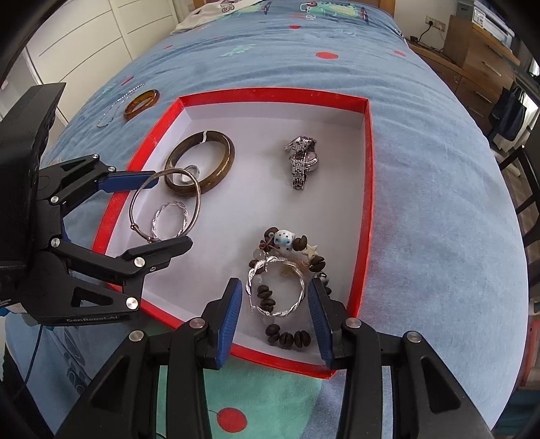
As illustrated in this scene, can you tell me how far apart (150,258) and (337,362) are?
122 millimetres

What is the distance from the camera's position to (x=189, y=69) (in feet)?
0.994

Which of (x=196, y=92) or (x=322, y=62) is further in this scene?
(x=322, y=62)

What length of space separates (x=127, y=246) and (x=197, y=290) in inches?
3.57

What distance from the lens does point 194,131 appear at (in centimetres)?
20.4

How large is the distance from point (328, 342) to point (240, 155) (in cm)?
16.6

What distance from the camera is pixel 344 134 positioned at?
0.172 m

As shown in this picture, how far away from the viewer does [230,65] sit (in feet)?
0.932

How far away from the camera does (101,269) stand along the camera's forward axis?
89 millimetres

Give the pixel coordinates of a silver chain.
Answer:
(116, 104)

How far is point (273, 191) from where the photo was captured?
16.1 cm

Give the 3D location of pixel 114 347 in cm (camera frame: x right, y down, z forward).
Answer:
(-13.8, 10.1, 11.6)

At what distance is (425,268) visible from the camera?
11.7cm

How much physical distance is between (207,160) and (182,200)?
1.77 inches

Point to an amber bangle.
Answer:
(141,102)

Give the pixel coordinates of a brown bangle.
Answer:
(222, 168)

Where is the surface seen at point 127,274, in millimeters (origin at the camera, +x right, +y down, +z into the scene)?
(-87, 26, 98)

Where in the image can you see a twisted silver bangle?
(297, 300)

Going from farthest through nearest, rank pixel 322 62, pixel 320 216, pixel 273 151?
pixel 322 62 > pixel 273 151 > pixel 320 216

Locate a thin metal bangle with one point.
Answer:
(199,199)

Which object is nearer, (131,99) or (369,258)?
(369,258)

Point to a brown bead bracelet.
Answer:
(287,339)

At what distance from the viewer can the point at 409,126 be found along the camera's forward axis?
0.174 metres
